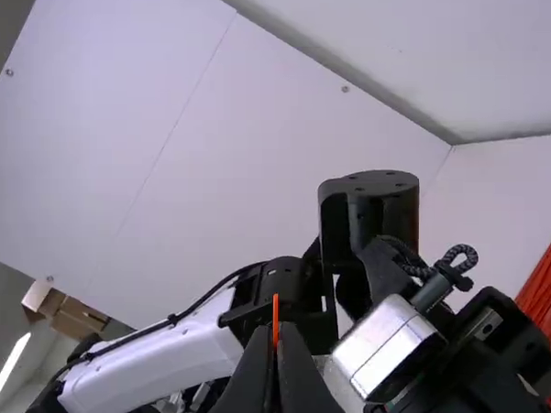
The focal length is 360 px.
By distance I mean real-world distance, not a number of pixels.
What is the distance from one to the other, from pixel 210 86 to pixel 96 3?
0.306 m

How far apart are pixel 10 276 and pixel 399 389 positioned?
3.080m

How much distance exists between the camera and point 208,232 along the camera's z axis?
0.861 m

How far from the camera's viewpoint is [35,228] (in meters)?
0.842

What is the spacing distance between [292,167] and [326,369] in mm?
500

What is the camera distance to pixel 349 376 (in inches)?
5.75

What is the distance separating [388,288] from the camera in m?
0.162

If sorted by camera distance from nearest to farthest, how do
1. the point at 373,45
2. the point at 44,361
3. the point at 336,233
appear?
the point at 336,233
the point at 373,45
the point at 44,361

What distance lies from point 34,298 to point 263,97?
2883 millimetres

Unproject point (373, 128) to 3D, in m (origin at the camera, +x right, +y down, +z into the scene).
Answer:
(0.236, -0.188, 0.870)

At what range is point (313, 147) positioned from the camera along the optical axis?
0.862 meters

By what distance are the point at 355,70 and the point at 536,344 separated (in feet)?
2.541

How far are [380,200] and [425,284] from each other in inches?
3.24

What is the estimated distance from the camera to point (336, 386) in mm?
791

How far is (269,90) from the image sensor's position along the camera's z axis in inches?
33.17

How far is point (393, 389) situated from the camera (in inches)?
6.12

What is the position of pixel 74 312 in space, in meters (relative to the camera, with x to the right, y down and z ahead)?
(-1.545, 0.818, 2.721)

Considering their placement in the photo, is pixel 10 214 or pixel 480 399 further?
pixel 10 214

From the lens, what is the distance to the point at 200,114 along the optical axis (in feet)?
2.741

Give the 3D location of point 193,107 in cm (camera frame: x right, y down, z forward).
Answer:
(-18.9, -22.9, 83.3)

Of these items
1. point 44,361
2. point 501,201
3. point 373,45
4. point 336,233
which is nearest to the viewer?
point 336,233

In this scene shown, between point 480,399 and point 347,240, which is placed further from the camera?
point 347,240

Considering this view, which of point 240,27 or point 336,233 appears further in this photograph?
point 240,27
